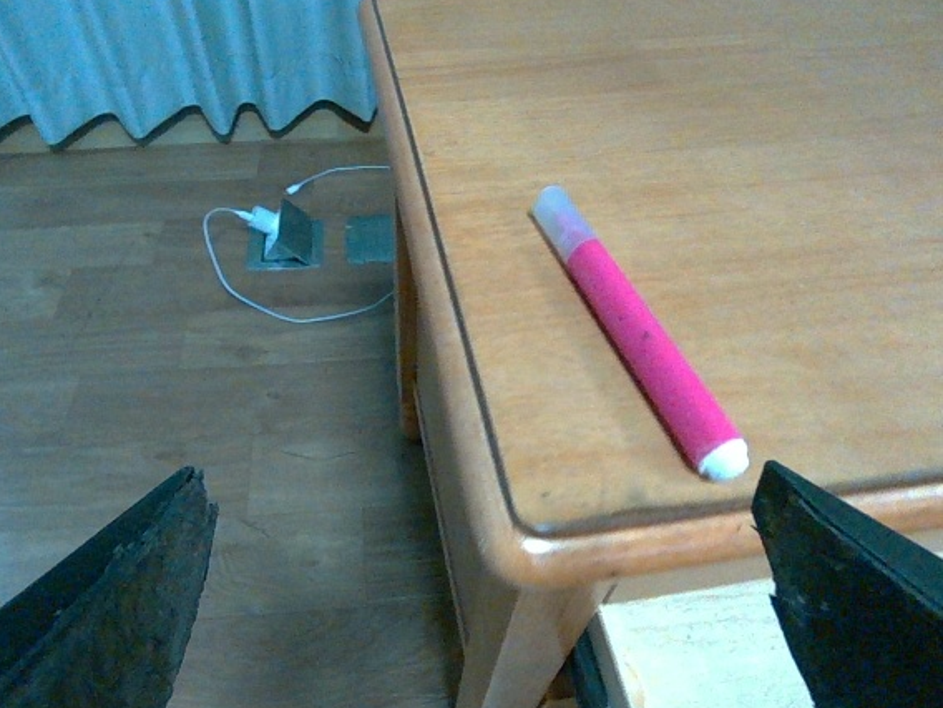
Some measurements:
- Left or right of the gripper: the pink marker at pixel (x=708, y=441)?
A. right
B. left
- A.
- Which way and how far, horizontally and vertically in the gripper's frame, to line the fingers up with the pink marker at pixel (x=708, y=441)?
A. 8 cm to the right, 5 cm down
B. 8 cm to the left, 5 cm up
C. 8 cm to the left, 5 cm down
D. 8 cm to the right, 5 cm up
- A.
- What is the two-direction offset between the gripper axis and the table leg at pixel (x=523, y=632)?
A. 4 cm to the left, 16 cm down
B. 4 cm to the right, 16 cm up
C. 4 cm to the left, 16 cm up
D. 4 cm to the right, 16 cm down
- D.
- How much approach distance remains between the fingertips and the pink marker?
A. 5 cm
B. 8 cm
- B.
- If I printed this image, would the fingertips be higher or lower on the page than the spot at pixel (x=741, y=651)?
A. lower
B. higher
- B.
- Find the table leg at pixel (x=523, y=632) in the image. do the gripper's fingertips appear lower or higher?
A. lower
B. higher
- B.
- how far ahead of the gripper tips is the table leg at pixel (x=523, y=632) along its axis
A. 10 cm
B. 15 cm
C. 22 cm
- A.
